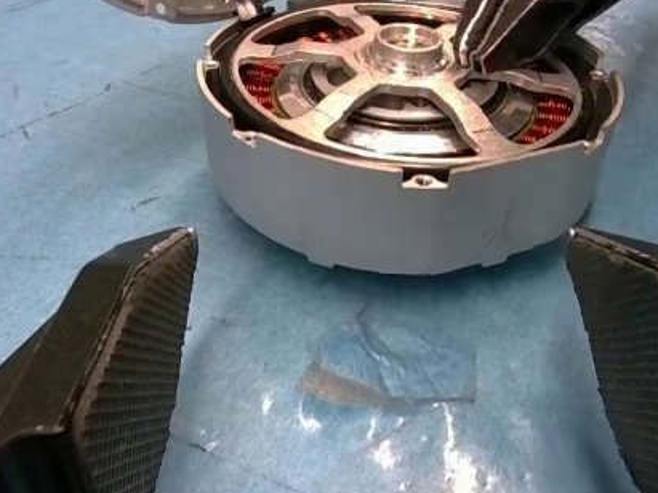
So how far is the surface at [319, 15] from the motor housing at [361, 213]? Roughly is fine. 0.07 meters.
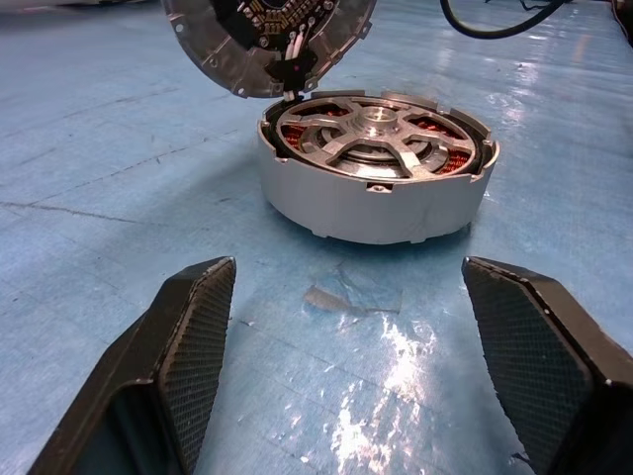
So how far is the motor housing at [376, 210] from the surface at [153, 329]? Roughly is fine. 0.08 meters.
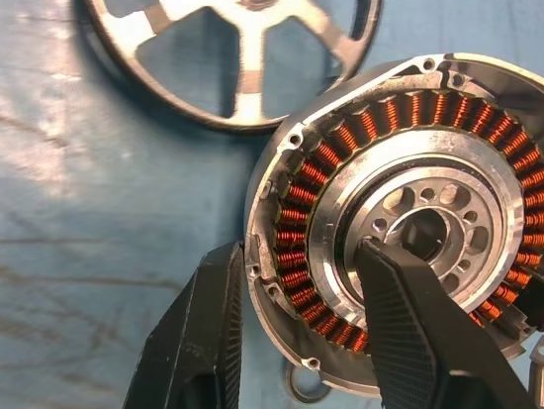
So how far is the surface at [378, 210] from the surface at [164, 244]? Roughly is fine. 0.06 meters.
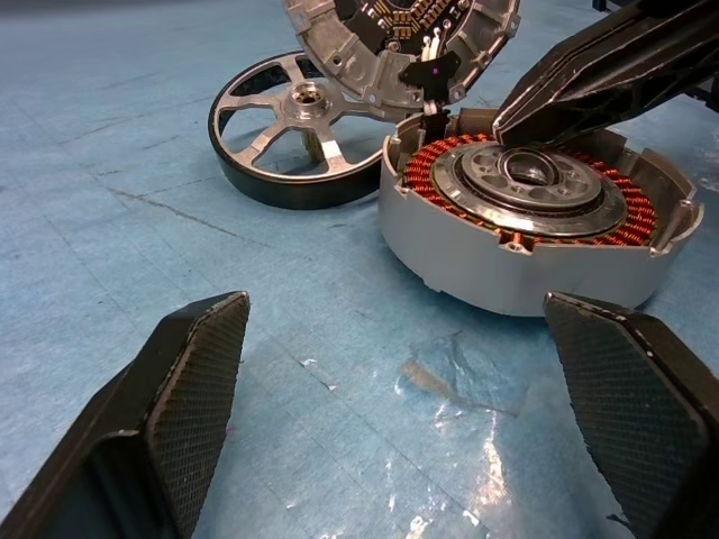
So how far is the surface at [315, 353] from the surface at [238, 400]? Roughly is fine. 0.02 meters.
